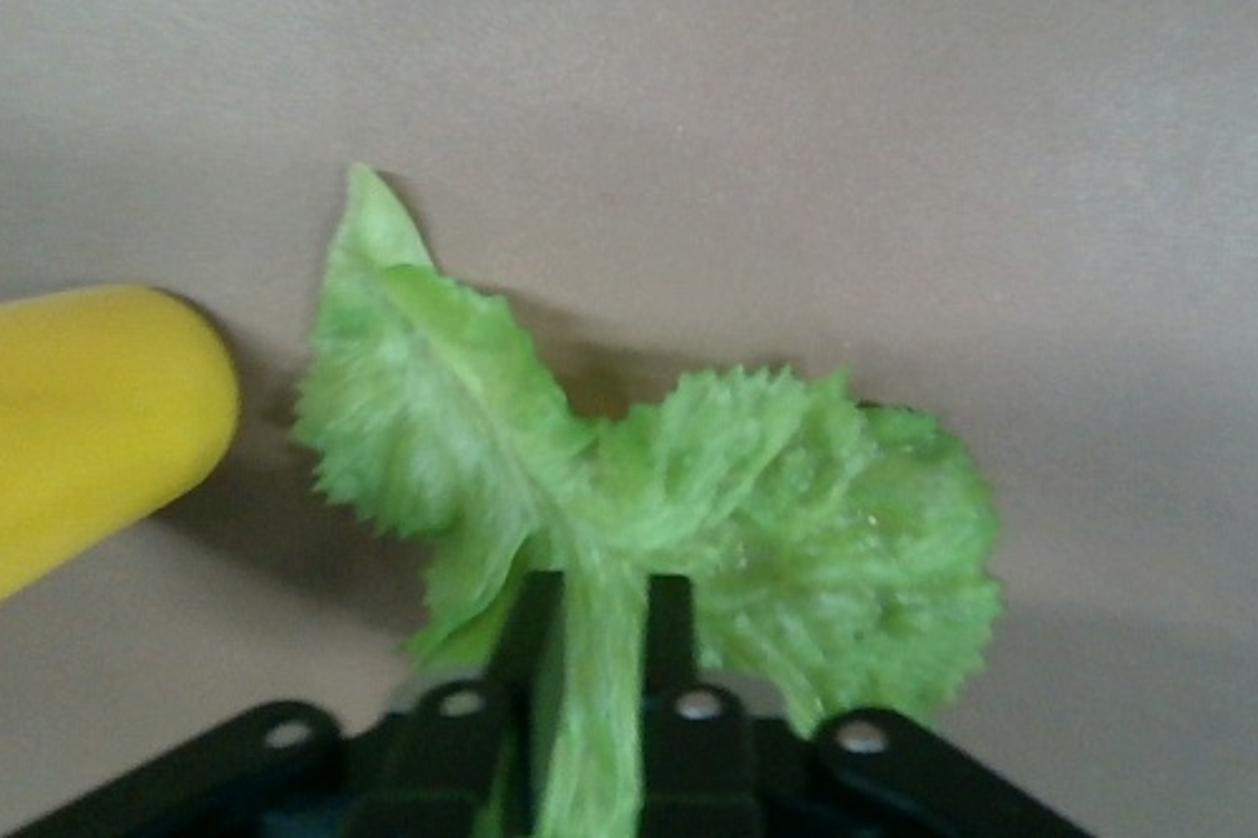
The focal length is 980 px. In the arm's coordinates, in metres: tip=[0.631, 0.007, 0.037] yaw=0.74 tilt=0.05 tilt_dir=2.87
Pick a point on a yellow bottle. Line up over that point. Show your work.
Yellow bottle: pixel (33, 426)
Going straight down, the gripper lands at: (617, 604)
Offset right in the image ≈ -0.086 m
Offset up in the image ≈ 0.039 m
Image right, in the arm's axes = (cos(yaw), sin(yaw)) = (cos(0.74), sin(0.74)) = (0.738, 0.674)
Image up, in the arm's axes = (-sin(yaw), cos(yaw)) = (-0.674, 0.738)
Move = offset right · image right + offset up · image up = -0.086 · (0.738, 0.674) + 0.039 · (-0.674, 0.738) = (-0.090, -0.029) m
New position = tip + move = (0.631, 0.007) + (-0.090, -0.029) = (0.541, -0.022) m
Distance to move = √((-0.090)² + (-0.029)²) = 0.095 m
Lined up before the move (within 0.02 m)? 0.095 ≥ 0.02, so no
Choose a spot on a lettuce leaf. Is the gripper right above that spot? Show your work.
Lettuce leaf: pixel (829, 522)
Going straight down, the gripper lands at: (617, 604)
Offset right in the image ≈ 0.039 m
Offset up in the image ≈ 0.012 m
Image right, in the arm's axes = (cos(yaw), sin(yaw)) = (cos(0.74), sin(0.74)) = (0.738, 0.674)
Image up, in the arm's axes = (-sin(yaw), cos(yaw)) = (-0.674, 0.738)
Move = offset right · image right + offset up · image up = 0.039 · (0.738, 0.674) + 0.012 · (-0.674, 0.738) = (0.021, 0.035) m
New position = tip + move = (0.631, 0.007) + (0.021, 0.035) = (0.652, 0.042) m
Distance to move = √(0.021² + 0.035²) = 0.041 m
Lined up (within 0.02 m)? 0.041 ≥ 0.02, so no
